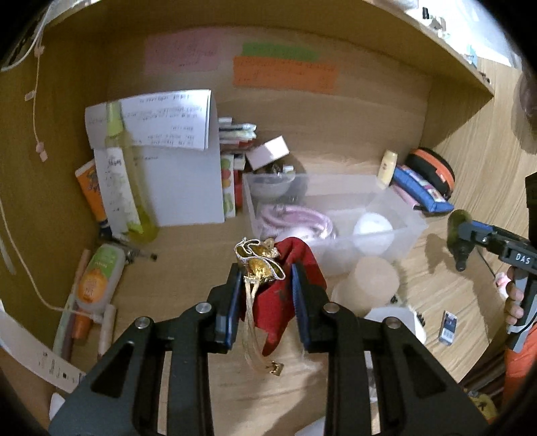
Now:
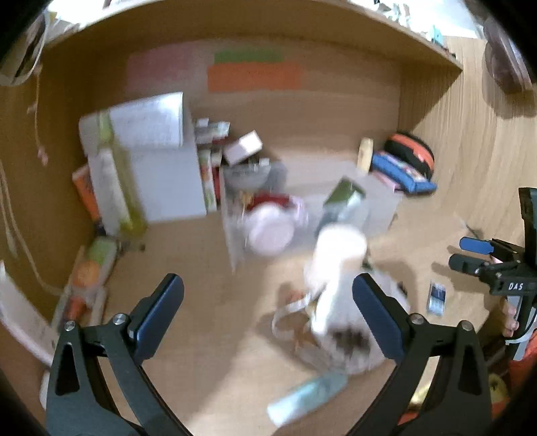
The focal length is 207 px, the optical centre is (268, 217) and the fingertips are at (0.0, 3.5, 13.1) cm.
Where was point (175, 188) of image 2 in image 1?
[192, 191]
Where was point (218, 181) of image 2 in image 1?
[240, 186]
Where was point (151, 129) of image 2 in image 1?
[170, 126]
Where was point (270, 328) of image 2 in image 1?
[296, 357]
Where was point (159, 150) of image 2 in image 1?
[177, 149]
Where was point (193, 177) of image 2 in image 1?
[213, 181]
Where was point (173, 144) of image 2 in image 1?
[196, 145]
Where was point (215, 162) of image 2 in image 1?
[238, 165]
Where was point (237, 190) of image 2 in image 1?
[259, 197]
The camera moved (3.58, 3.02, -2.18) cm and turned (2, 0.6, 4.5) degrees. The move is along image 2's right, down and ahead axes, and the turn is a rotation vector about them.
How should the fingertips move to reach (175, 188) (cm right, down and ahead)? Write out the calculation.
Match in image 1: (192, 191)
Lens distortion: too large to triangulate
Depth ~ 32.2 cm
Right of the camera ~ -15.8 cm
Down from the camera ~ -4.9 cm
From the fingertips = (right, down, depth) - fingertips = (-15.8, -4.9, 32.2) - (0.0, 3.5, 13.1) = (-15.8, -8.4, 19.1) cm
Between the fingers? no
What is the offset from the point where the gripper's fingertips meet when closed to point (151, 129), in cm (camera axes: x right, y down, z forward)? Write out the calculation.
Match in image 1: (170, 126)
Lens distortion: too large to triangulate
Depth ~ 23.0 cm
Right of the camera ~ -15.9 cm
Down from the camera ~ -11.9 cm
From the fingertips = (right, down, depth) - fingertips = (-15.9, -11.9, 23.0) - (0.0, 3.5, 13.1) = (-15.9, -15.4, 9.9) cm
Between the fingers? no
